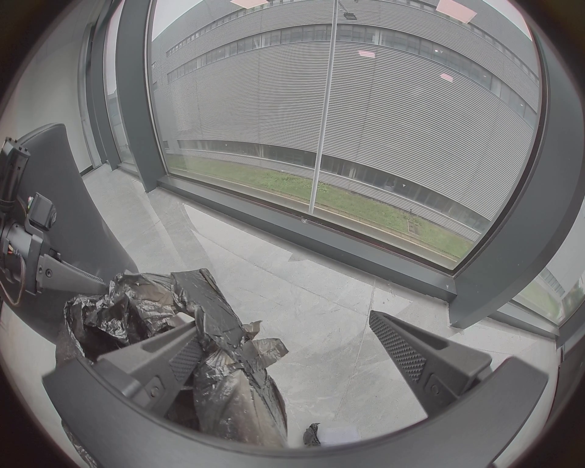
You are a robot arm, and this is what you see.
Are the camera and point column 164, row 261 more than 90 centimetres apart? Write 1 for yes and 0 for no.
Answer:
0
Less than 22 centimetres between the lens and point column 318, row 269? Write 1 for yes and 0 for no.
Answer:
0
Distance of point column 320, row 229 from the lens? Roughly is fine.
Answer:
About 47 centimetres.
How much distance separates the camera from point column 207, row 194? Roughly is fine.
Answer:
About 58 centimetres.
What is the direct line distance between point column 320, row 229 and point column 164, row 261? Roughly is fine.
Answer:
About 49 centimetres.
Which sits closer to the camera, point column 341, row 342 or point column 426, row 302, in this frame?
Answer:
Point column 341, row 342.
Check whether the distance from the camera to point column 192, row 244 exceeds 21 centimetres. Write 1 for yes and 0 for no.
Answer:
1
